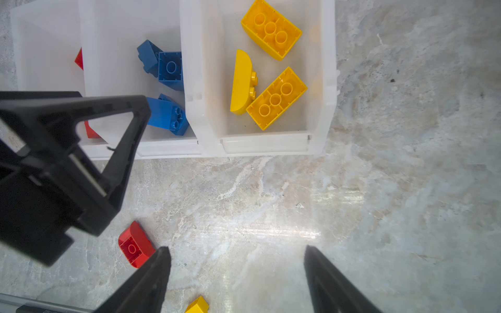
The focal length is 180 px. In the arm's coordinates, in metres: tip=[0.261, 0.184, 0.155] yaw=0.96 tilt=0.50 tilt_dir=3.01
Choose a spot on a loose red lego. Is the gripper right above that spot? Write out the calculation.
Loose red lego: pixel (135, 248)
Spot straight below the gripper: (268, 194)
Gap right in the image: about -0.196 m
Gap up in the image: about -0.084 m
Image right, in the arm's axes = (cos(yaw), sin(yaw)) = (cos(0.96), sin(0.96)) = (0.574, 0.819)
Image up, in the arm's axes = (-sin(yaw), cos(yaw)) = (-0.819, 0.574)
Move = gap right * image right + gap up * image up = -0.196 * (0.574, 0.819) + (-0.084) * (-0.819, 0.574) = (-0.044, -0.209) m
New position = tip + move = (0.261, 0.184) + (-0.044, -0.209) = (0.217, -0.025) m
Distance to move = sqrt((-0.044)^2 + (-0.209)^2) = 0.214 m
Lined up (within 0.02 m)? 0.214 >= 0.02, so no
